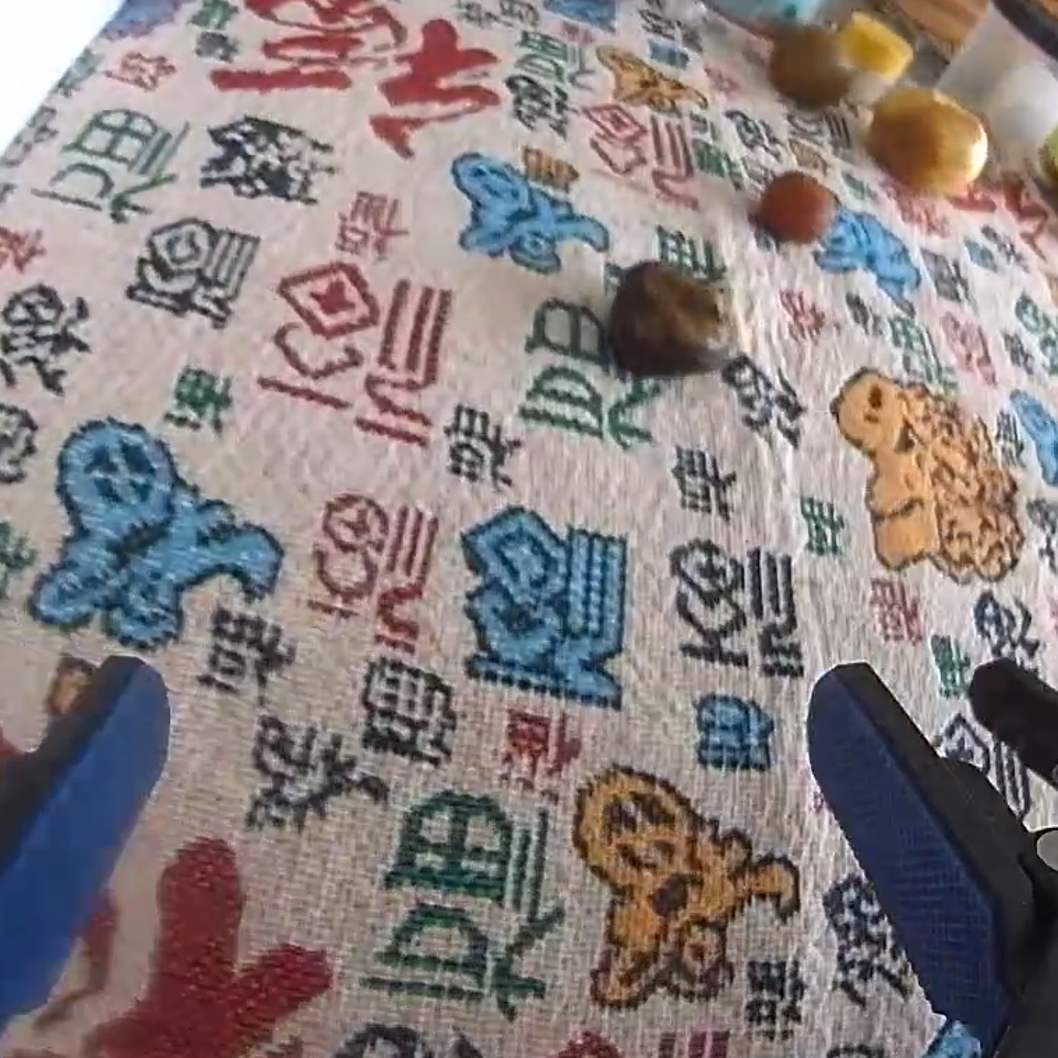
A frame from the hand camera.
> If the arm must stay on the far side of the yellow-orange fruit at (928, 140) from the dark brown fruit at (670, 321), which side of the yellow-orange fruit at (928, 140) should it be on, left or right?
right
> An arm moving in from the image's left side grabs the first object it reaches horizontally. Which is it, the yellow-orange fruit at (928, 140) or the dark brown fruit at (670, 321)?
the dark brown fruit
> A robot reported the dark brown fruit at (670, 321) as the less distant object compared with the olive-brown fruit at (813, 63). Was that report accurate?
yes
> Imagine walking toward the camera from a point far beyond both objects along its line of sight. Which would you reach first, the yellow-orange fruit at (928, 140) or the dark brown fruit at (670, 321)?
the yellow-orange fruit
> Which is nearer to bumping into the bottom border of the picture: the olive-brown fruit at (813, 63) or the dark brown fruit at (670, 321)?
the dark brown fruit
